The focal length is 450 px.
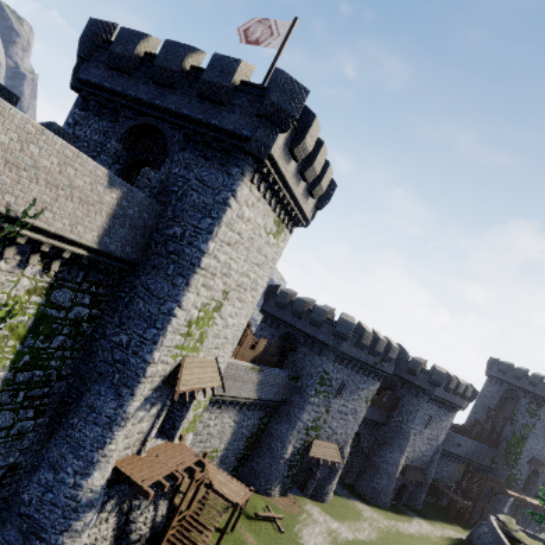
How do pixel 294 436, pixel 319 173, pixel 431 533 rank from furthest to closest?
pixel 431 533 → pixel 294 436 → pixel 319 173

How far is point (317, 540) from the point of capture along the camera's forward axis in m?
36.1

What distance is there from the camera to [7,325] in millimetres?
13764

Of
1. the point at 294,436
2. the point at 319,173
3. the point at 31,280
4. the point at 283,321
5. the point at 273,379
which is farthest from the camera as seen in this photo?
the point at 283,321

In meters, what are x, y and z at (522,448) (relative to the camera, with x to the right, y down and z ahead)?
(36.33, 25.94, 69.77)

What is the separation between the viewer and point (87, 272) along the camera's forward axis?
53.2 ft

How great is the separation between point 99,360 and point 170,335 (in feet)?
10.4

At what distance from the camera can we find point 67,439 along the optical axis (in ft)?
55.7

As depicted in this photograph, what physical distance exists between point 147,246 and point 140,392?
19.8 ft

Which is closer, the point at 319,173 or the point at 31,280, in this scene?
the point at 31,280

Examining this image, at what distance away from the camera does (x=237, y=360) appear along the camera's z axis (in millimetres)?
32841

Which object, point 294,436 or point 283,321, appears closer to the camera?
point 294,436

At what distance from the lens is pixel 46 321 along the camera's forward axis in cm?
1533

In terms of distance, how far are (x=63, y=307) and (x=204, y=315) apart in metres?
6.40

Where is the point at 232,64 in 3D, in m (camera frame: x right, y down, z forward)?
(-1.69, -8.23, 17.69)

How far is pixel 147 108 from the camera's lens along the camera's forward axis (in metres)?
19.1

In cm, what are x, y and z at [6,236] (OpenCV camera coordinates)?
(-785, -107, 1236)

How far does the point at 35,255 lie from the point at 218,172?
25.7 feet

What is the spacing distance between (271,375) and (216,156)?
899 inches

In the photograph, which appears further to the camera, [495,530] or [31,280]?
[495,530]

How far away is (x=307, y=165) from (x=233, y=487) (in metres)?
21.3

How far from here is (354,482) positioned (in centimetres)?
5518

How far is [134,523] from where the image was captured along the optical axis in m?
22.3
